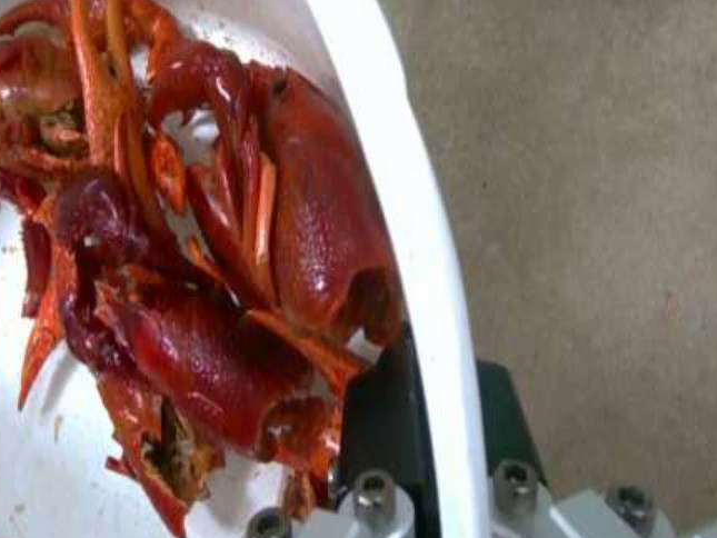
Give the depth of the surface at <549, 208> relative to the camera. (Unit: m) 0.697
distance from camera to the surface at <687, 409>? (Unit: m) 0.642
Please determine how far apart the surface at <708, 351> and the surface at <576, 222> are. (Unit: m) 0.192
From the camera, how far is the surface at <621, 200>? (Unit: m) 0.661
the depth at the surface at <613, 12>? (Unit: m) 0.658
Measure the surface at <687, 409> to the surface at <613, 12>, straight line. (Unit: m) 0.373
